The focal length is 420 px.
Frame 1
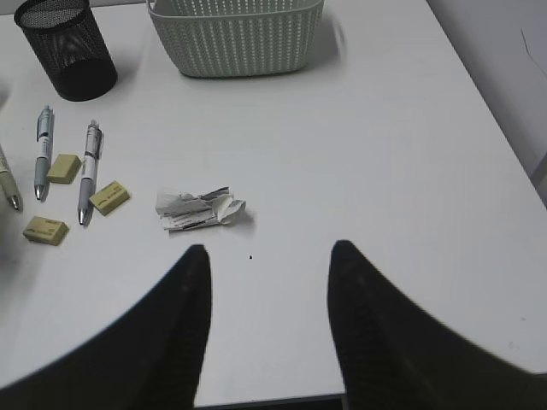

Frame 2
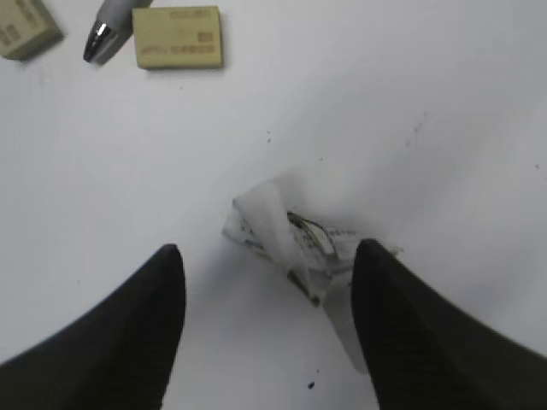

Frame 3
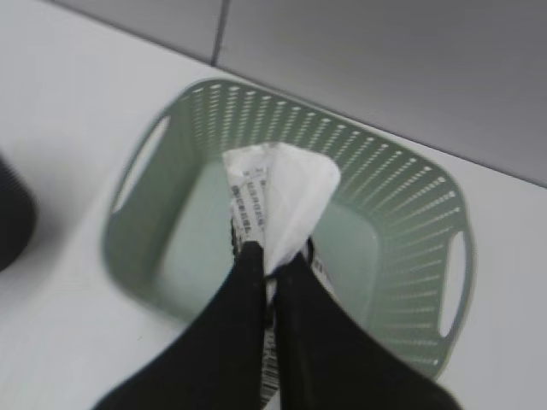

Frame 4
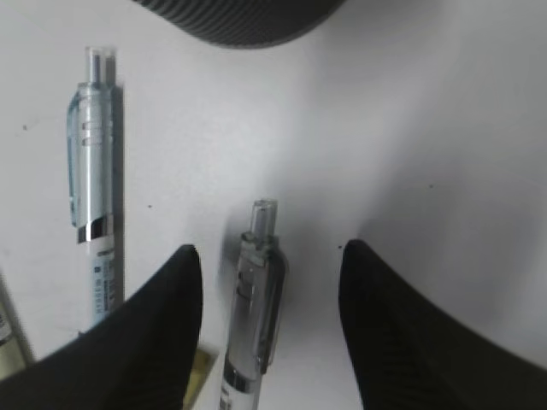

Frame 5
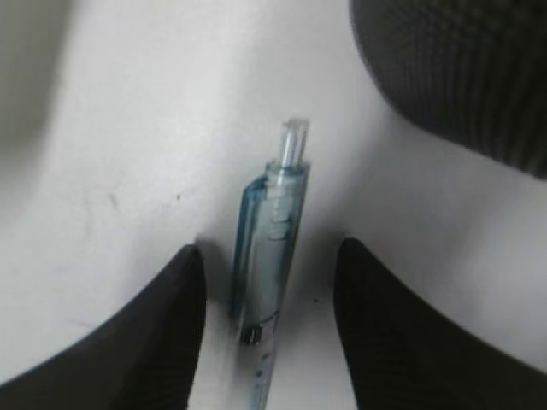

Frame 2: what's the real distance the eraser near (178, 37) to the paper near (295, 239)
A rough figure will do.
85 millimeters
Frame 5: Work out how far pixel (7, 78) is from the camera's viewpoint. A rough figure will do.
103 millimeters
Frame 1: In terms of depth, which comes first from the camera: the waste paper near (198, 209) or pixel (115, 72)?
The waste paper near (198, 209)
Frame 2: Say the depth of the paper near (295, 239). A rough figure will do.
151 millimeters
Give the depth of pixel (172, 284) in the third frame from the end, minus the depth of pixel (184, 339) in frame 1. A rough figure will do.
199 millimeters
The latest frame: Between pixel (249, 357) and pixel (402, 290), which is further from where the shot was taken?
Pixel (249, 357)
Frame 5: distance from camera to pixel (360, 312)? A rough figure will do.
97 millimeters
